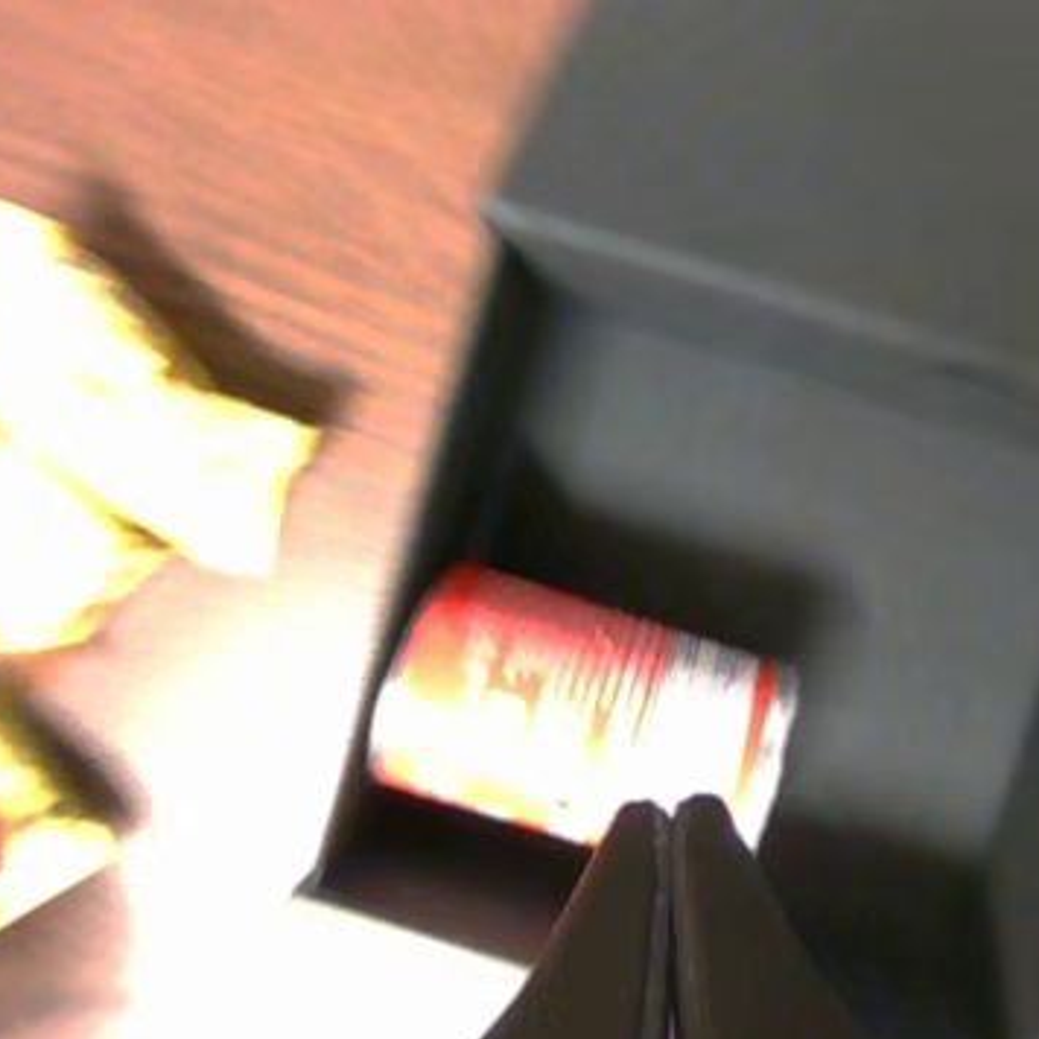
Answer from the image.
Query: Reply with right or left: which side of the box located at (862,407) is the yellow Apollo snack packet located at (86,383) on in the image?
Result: left
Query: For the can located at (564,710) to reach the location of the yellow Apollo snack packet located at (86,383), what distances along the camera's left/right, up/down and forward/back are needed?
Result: left: 147 mm / up: 91 mm / forward: 34 mm
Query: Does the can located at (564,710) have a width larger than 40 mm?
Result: yes
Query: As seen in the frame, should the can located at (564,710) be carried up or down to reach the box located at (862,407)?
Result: up
